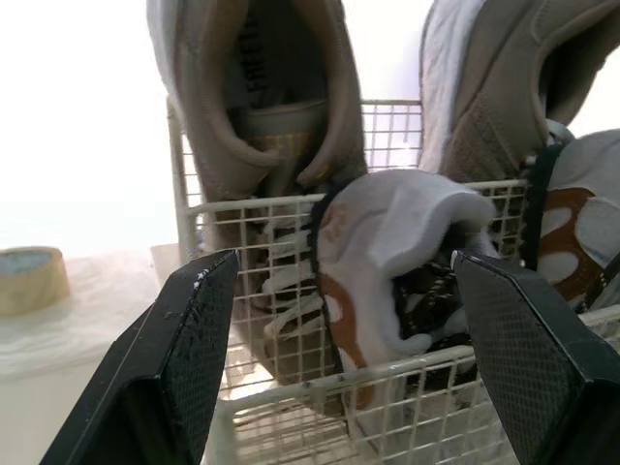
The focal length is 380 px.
I want the depth gap: how far behind the spot at (x=379, y=311) is the spot at (x=581, y=228)?
about 2.1 inches
Taking depth into account, what's the distance between the spot at (x=534, y=393) and the spot at (x=379, y=311)?
about 2.6 inches
Which lies at the greater depth: the spot at (x=187, y=346) or the spot at (x=555, y=199)?
the spot at (x=555, y=199)
how far is it the spot at (x=555, y=199) to the spot at (x=187, y=346)
about 8.1 inches
how far away is the spot at (x=534, y=393) from the camera in this shot
about 2.7 inches
How far away does the spot at (x=207, y=174) sit from the point where this was shot?
about 6.6 inches
Depth of the spot at (x=204, y=426) from the viewer?
about 2.8 inches
How far is the spot at (x=581, y=228) from the spot at (x=204, y=426)?
about 7.7 inches
